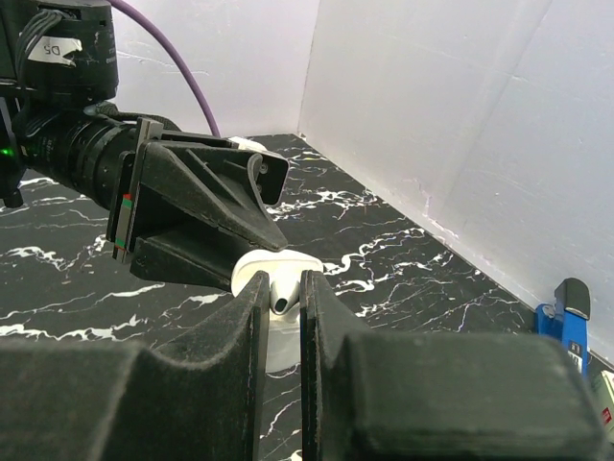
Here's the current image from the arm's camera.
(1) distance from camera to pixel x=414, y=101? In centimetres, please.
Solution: The depth is 60.0 centimetres.
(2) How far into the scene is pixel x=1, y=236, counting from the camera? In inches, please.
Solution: Depth: 15.7 inches.
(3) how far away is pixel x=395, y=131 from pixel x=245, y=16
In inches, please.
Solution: approx 13.0 inches
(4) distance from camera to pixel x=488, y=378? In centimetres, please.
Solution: Roughly 3.2 centimetres.
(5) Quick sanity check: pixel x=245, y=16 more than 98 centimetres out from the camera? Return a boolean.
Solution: False
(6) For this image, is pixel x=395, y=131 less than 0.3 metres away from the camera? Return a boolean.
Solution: False
